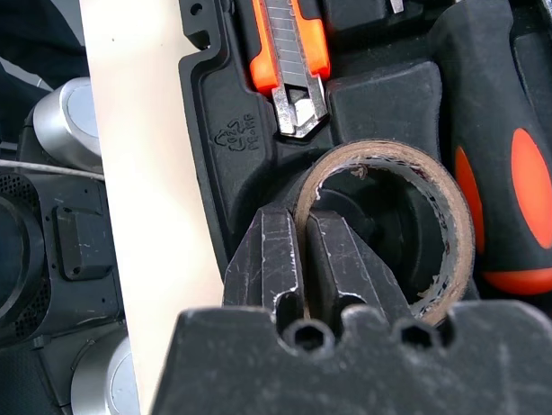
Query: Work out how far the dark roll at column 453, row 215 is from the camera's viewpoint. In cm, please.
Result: It's roughly 9.2 cm from the lens.
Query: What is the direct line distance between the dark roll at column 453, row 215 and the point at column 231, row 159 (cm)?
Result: ~6.9 cm
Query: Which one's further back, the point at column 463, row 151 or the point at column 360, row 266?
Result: The farther one is the point at column 463, row 151.
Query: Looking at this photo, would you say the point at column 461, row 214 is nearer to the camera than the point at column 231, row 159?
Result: Yes.
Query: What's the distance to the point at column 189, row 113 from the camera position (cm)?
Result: It's roughly 11.8 cm from the lens.
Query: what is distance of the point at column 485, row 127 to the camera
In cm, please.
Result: I'd say 10.8 cm.
